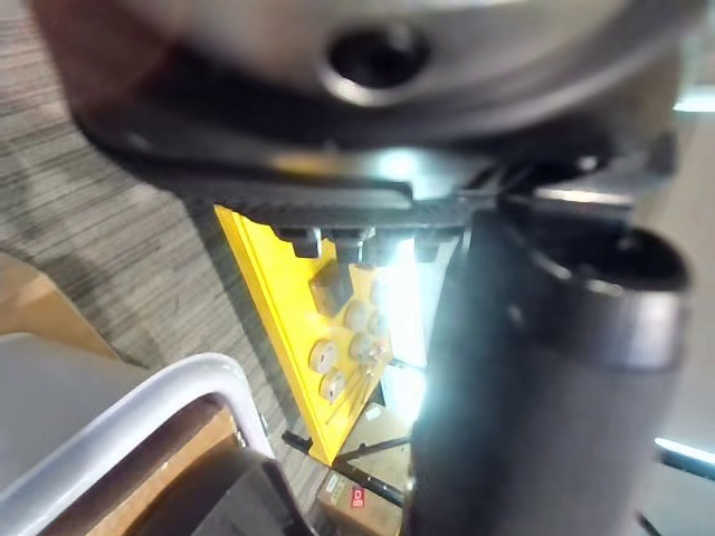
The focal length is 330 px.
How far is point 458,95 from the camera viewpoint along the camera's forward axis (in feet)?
0.131

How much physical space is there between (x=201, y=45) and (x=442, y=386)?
61mm

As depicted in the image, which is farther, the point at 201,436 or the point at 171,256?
the point at 171,256

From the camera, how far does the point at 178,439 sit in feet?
0.863

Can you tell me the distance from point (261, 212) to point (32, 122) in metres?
0.747

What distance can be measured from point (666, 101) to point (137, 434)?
29.0cm

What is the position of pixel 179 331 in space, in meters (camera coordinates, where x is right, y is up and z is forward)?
(-0.495, -0.120, 0.864)

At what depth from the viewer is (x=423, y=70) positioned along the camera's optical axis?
0.128ft

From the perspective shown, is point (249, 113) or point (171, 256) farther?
point (171, 256)

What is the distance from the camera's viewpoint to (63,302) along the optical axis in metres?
0.458

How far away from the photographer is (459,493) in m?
0.061

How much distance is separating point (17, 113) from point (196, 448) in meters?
0.633

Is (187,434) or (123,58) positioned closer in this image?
(123,58)

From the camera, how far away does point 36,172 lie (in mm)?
557

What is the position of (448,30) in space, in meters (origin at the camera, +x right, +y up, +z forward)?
(0.008, 0.027, 0.036)

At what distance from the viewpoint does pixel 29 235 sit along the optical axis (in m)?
0.568

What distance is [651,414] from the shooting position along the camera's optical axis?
4.4 centimetres

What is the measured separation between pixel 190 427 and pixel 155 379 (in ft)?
0.175

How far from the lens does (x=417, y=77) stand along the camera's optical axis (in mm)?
40

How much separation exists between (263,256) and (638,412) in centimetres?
77.1

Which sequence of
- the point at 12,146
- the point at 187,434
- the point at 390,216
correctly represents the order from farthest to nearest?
the point at 12,146, the point at 187,434, the point at 390,216

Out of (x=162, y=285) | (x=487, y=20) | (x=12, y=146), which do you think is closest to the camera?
(x=487, y=20)

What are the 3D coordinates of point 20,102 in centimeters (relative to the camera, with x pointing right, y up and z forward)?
(-55.8, 29.1, 51.6)
